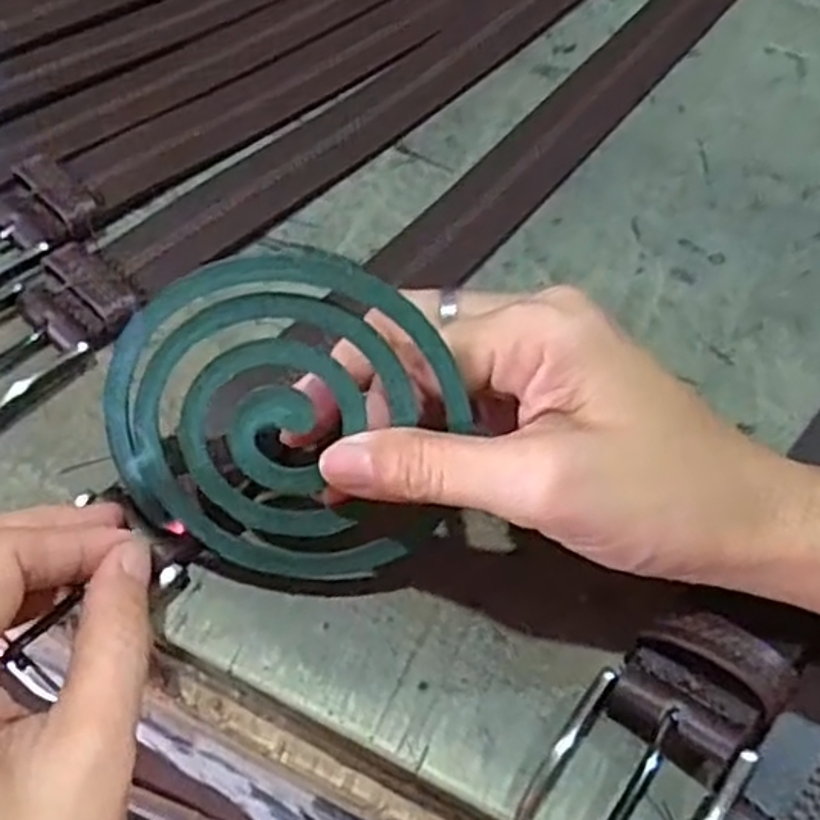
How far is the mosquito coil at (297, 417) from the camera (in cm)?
24.4
